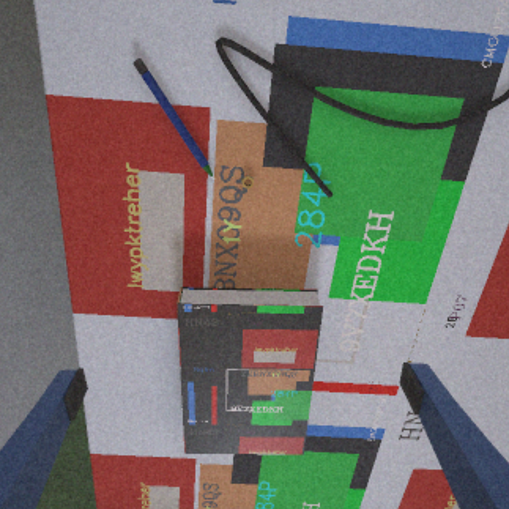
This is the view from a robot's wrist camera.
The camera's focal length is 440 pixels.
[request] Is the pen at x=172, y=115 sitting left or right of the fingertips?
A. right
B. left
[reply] B. left
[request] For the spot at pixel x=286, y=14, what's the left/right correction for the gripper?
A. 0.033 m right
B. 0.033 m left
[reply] A. 0.033 m right
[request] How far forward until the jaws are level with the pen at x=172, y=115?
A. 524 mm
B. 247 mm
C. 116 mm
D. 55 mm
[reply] B. 247 mm
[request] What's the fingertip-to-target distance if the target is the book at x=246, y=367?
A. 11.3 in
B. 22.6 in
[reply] A. 11.3 in
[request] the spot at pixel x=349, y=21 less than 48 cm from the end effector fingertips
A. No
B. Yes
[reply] B. Yes
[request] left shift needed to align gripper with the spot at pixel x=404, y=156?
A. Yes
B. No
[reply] B. No
